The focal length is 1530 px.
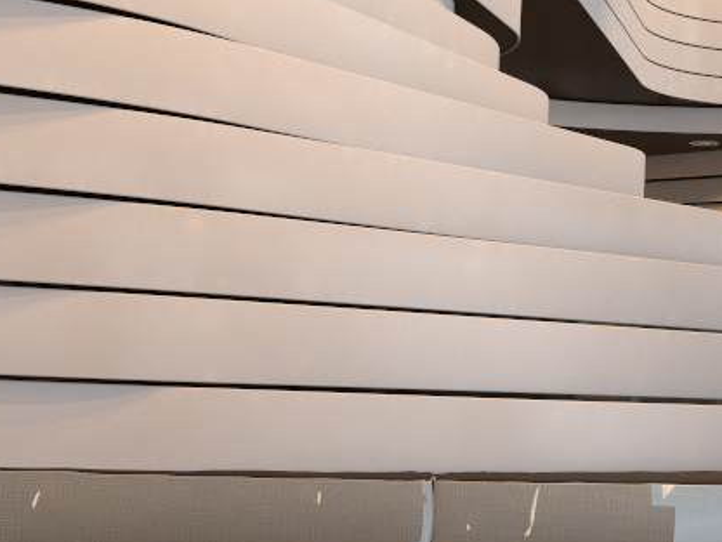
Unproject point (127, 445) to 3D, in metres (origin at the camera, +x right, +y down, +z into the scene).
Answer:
(-0.46, 0.34, 2.99)

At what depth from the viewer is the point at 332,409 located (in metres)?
3.23

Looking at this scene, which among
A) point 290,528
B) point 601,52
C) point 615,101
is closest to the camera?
point 290,528

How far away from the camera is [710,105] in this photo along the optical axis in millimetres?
10544

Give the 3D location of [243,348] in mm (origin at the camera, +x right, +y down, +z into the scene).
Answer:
(-241, 159, 3133)

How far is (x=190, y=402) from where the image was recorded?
3.06 m

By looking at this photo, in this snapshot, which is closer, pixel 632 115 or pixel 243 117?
pixel 243 117

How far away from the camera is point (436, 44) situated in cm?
441

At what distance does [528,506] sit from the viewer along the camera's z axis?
3.34m

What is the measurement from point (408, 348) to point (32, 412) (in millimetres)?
905

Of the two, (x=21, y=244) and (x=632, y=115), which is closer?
(x=21, y=244)

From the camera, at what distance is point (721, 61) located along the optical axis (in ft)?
34.3

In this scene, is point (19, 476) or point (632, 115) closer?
point (19, 476)

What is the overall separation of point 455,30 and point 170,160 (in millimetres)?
1704

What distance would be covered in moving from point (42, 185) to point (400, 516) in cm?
101

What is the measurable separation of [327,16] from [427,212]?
0.51 m

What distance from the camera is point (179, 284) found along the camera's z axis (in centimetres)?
305

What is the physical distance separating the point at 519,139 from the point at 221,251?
1249 millimetres

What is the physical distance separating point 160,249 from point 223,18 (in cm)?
53

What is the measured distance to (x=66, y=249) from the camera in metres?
2.91

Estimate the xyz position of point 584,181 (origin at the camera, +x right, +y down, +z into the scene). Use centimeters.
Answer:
(61, -25, 438)

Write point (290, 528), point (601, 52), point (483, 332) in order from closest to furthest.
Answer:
point (290, 528), point (483, 332), point (601, 52)

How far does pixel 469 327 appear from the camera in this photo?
354 cm
